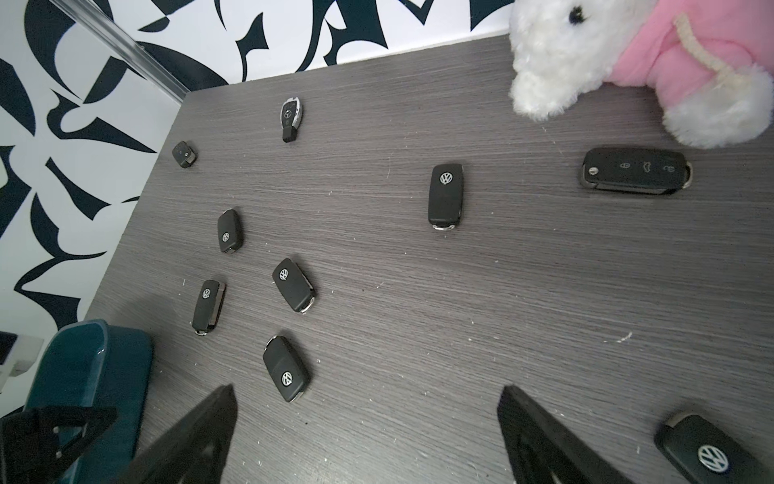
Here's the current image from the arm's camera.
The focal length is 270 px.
Operator: What's the forward offset of the car key near (641, 170) from the fingertips along the tool axis?
Robot: Close to 164 mm.
Operator: Across and up/down, how far is the white teddy bear from where the TCP is pointing?
Robot: Shift it 238 mm right and 118 mm up.
Operator: Is the white teddy bear still farther away than 400 mm along the line the tool tip is pointing? Write 1 for yes and 0 for no.
Robot: 0
Operator: Left or right: where is the car key near (641, 170) relative to the jaws?
Robot: It's right for the car key near (641, 170).
